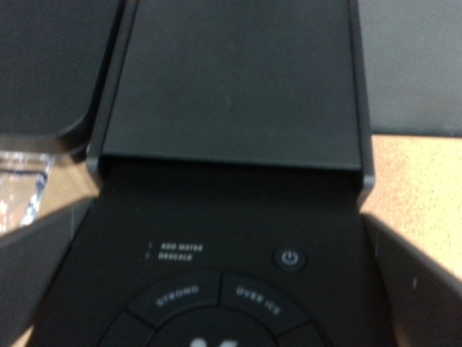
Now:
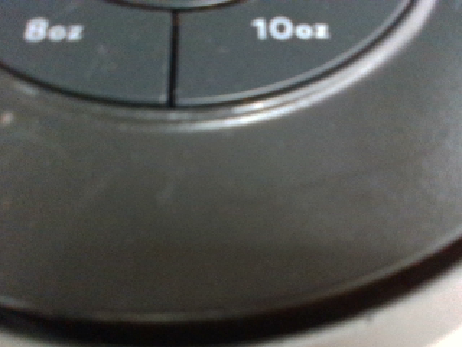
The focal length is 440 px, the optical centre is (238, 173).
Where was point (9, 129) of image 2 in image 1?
out of view
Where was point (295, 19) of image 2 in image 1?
out of view
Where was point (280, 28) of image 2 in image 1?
out of view
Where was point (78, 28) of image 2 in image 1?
out of view
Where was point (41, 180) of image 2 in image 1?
out of view
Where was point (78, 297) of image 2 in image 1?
out of view
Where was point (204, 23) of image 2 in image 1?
out of view
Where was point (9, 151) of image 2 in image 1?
out of view
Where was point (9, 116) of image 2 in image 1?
out of view
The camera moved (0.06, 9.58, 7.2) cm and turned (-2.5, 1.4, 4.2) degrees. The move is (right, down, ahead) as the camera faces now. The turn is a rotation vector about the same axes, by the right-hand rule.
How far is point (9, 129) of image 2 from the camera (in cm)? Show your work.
In image 1: out of view, so can't triangulate
Estimated depth ≈ 4.8 cm
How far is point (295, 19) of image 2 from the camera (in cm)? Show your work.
In image 1: out of view, so can't triangulate
Estimated depth ≈ 5.3 cm
